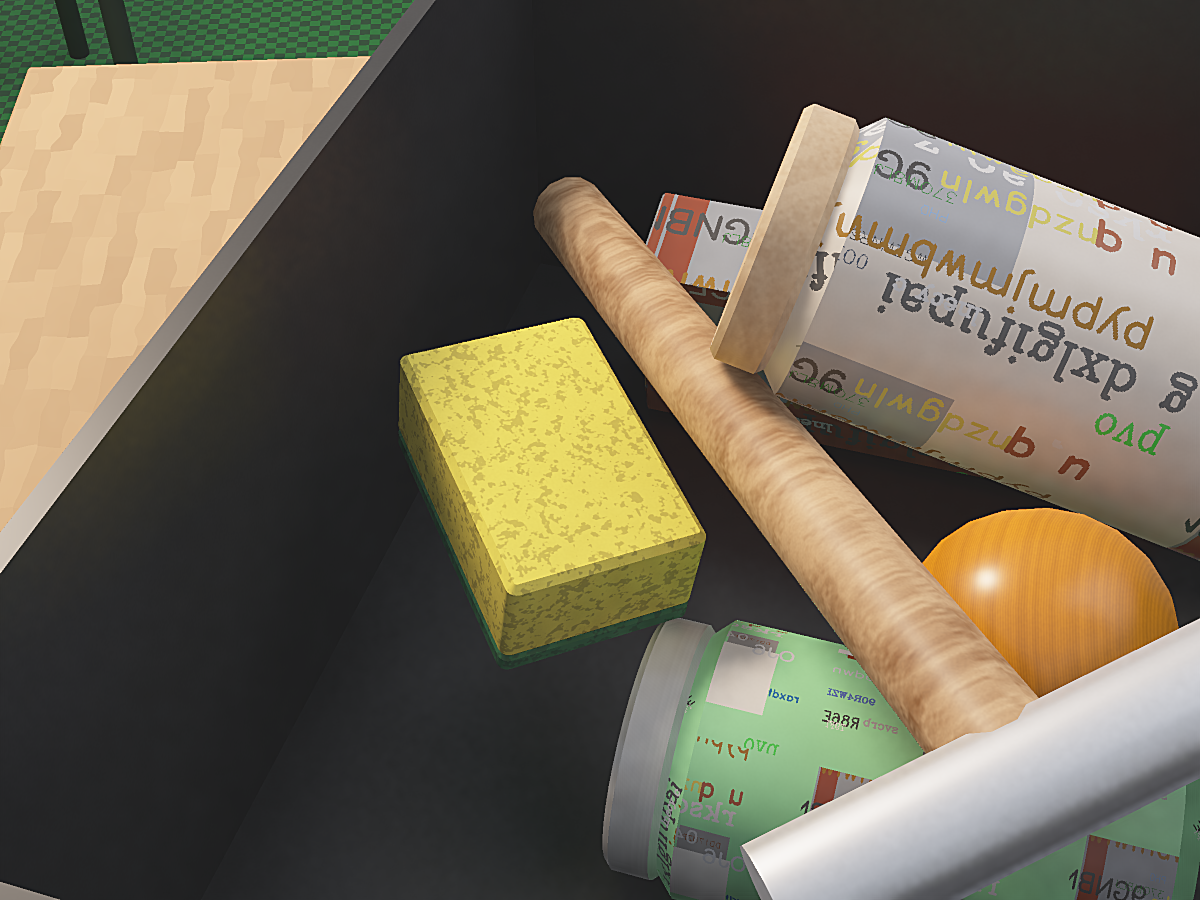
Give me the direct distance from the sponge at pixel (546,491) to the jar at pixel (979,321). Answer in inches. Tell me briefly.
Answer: Roughly 4.7 inches in a straight line.
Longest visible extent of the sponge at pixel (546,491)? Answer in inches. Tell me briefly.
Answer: My estimate is 3.6 inches.
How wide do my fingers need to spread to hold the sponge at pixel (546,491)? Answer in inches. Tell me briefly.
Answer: I'd estimate 2.5 inches.
